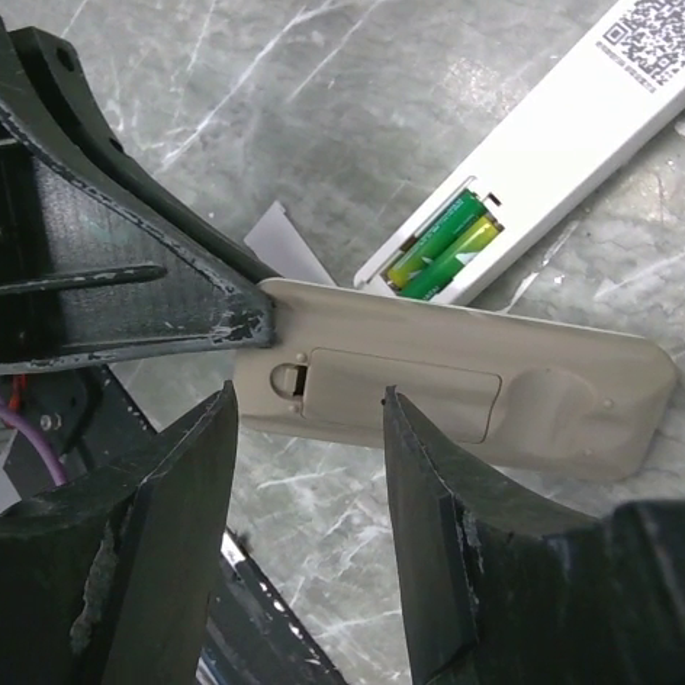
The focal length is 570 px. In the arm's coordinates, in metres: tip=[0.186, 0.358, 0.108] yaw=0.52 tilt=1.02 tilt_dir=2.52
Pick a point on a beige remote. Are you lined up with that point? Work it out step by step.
Beige remote: pixel (478, 388)
Where the gripper would land, going straight down: (351, 398)
Error right in the picture ≈ 0.030 m
Error up in the picture ≈ 0.002 m
Picture right, in the arm's axes = (cos(yaw), sin(yaw)) = (cos(0.52), sin(0.52)) = (0.868, 0.497)
Picture up, in the arm's axes = (-sin(yaw), cos(yaw)) = (-0.497, 0.868)
Move = error right · picture right + error up · picture up = 0.030 · (0.868, 0.497) + 0.002 · (-0.497, 0.868) = (0.025, 0.017) m
New position = tip + move = (0.186, 0.358) + (0.025, 0.017) = (0.211, 0.375) m
Length of the move = √(0.025² + 0.017²) = 0.030 m
Lined up (within 0.02 m)? 0.030 ≥ 0.02, so no
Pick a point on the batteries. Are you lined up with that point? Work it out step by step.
Batteries: pixel (441, 247)
Where the gripper would land, going straight down: (351, 398)
Error right in the picture ≈ 0.005 m
Error up in the picture ≈ 0.050 m
Picture right, in the arm's axes = (cos(yaw), sin(yaw)) = (cos(0.52), sin(0.52)) = (0.868, 0.497)
Picture up, in the arm's axes = (-sin(yaw), cos(yaw)) = (-0.497, 0.868)
Move = error right · picture right + error up · picture up = 0.005 · (0.868, 0.497) + 0.050 · (-0.497, 0.868) = (-0.021, 0.046) m
New position = tip + move = (0.186, 0.358) + (-0.021, 0.046) = (0.165, 0.404) m
Length of the move = √((-0.021)² + 0.046²) = 0.051 m
Lined up (within 0.02 m)? 0.051 ≥ 0.02, so no
